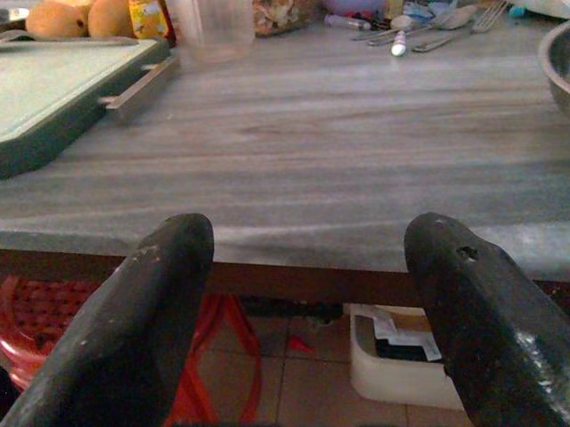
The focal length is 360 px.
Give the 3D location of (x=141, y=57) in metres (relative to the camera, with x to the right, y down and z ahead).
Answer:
(-0.143, -0.150, 0.352)

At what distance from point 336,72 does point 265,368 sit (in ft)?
2.371

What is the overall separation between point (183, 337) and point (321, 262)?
0.091 meters

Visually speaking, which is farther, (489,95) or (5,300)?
(5,300)

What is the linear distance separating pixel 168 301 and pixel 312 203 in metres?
0.121

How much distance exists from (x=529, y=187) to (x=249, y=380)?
768mm

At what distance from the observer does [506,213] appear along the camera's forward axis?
170 mm

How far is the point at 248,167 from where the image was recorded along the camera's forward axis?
21.2cm

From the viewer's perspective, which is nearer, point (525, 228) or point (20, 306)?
point (525, 228)

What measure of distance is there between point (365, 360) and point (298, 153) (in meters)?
0.581

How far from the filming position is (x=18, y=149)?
0.216m

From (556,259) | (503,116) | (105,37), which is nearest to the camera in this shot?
(556,259)

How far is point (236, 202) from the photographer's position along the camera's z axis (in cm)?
18.7

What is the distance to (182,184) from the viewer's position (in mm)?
202

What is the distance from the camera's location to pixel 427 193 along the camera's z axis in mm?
184

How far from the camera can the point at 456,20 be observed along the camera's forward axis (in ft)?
1.498

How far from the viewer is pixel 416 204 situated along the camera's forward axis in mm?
178

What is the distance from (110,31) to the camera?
1.433 feet

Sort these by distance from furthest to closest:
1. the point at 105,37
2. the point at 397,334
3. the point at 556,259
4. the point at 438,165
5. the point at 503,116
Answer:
the point at 397,334 → the point at 105,37 → the point at 503,116 → the point at 438,165 → the point at 556,259

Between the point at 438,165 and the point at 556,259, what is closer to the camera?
the point at 556,259

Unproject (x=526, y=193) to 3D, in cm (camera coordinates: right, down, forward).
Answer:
(11.8, -0.9, 18.1)

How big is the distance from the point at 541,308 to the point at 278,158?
172 millimetres

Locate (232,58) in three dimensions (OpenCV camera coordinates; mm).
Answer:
(-60, -161, 382)
